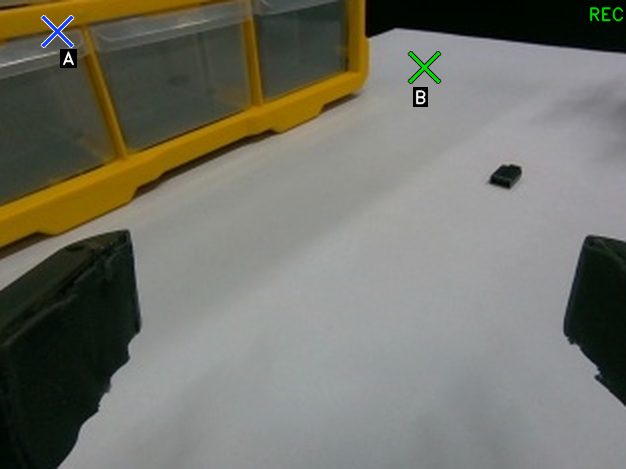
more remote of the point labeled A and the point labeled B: point labeled B
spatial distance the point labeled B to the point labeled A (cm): 40.4
